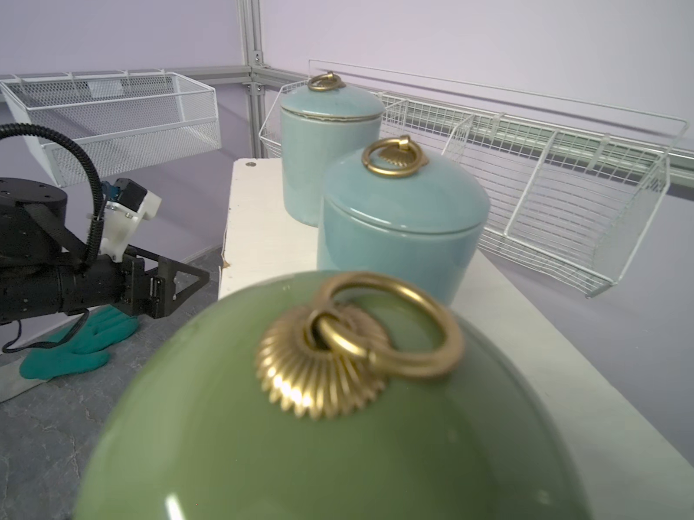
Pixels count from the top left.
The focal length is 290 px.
From the viewpoint of this photo, the surface at (400, 432) is 72 millimetres away.
Measured from the camera, the surface at (497, 320) is 185 millimetres away.
Measured point to point, the surface at (5, 422) and the surface at (257, 108) are 740 millimetres apart.
The distance of the surface at (651, 442) from the surface at (636, 64) is about 395 millimetres.
The picture puts the surface at (636, 64) at a depth of 350 millimetres.
The picture puts the surface at (5, 422) at a depth of 394 millimetres.
